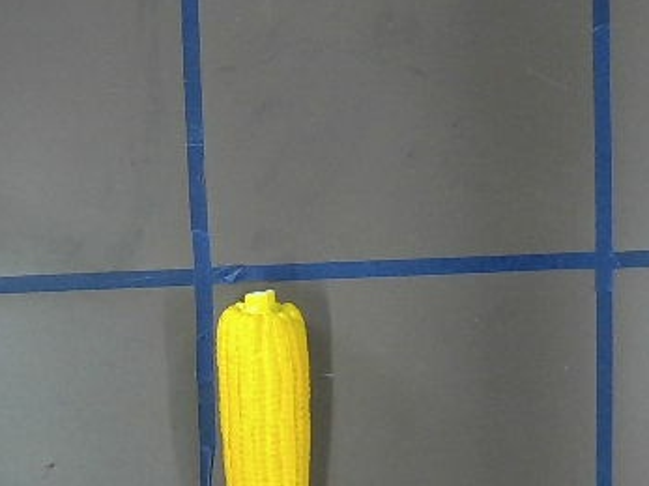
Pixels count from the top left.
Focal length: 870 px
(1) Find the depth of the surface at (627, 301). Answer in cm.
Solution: roughly 53.5 cm
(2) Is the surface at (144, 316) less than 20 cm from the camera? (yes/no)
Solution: no
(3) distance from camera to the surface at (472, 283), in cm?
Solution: roughly 52.2 cm
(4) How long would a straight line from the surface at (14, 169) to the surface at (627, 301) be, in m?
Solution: roughly 0.368 m
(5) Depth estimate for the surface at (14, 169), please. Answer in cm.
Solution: roughly 48.3 cm
